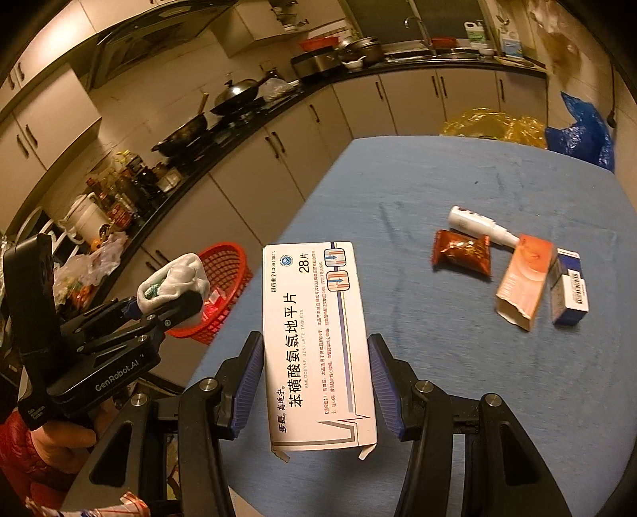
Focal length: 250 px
(1) Guess how far the tube at (480, 227) is from the lens. In cm, please. Leave out the unit.
Solution: 24.0
(2) What's the depth of the sachet at (462, 253) in this frame (cm)? Leave out the unit.
Solution: 22.9
(3) I'm trying to figure out if the pill box at (317, 346) or the surface at (461, 117) is closer to the camera. Which?
Solution: pill box at (317, 346)
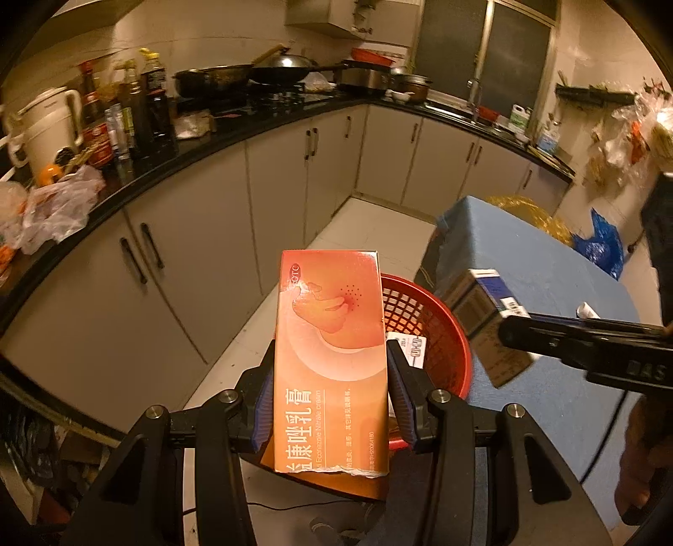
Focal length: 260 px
(4) Guess how far the blue tabletop at (530, 261) is from the lens. In cm, please. Leave out the unit.
Solution: 40.8
(5) What's the depth of the surface at (462, 395) in this frame (cm)? Leave out the unit.
Solution: 21.1
(6) I'm trying to figure out if the surface at (341, 464) or the surface at (260, 267) is closer to the camera. Which?
Solution: surface at (341, 464)
